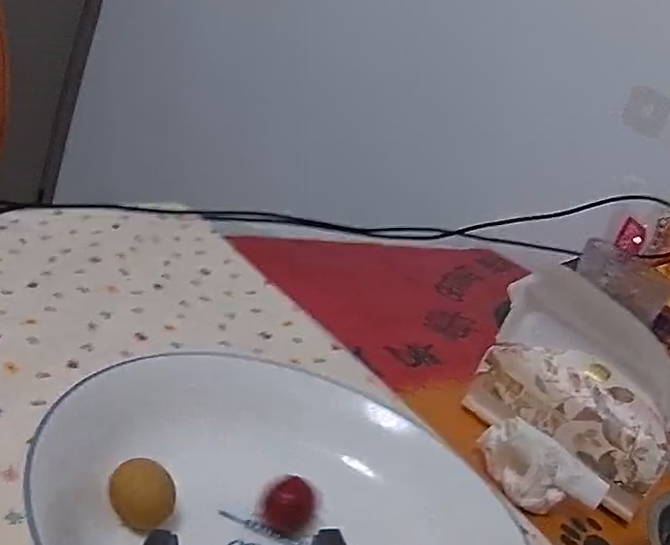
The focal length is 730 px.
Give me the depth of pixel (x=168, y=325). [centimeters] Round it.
43 cm.
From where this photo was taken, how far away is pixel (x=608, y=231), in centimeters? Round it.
84 cm.
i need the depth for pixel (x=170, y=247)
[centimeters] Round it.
54 cm.
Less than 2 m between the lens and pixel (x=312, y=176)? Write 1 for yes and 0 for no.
1
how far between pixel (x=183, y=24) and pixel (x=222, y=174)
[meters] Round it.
0.36 m.
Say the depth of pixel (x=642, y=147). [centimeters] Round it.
81 cm.
